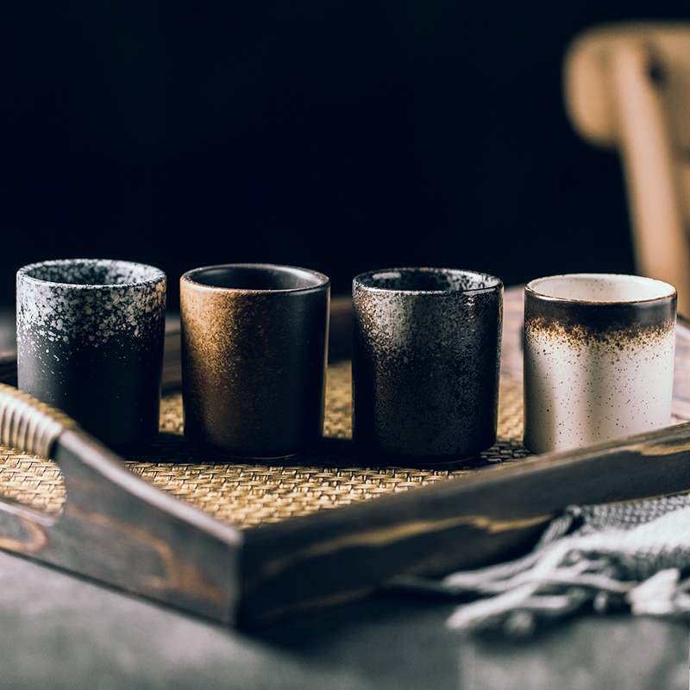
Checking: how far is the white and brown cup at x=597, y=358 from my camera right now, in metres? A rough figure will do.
Approx. 0.90 metres
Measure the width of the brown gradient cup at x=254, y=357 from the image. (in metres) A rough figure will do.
Approx. 0.07 metres
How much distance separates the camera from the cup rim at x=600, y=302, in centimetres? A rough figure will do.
Approx. 90 centimetres
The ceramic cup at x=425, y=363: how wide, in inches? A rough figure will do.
Approx. 3 inches
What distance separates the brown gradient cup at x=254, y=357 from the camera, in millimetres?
Approx. 888 millimetres
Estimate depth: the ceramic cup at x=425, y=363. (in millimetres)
Approx. 890 millimetres
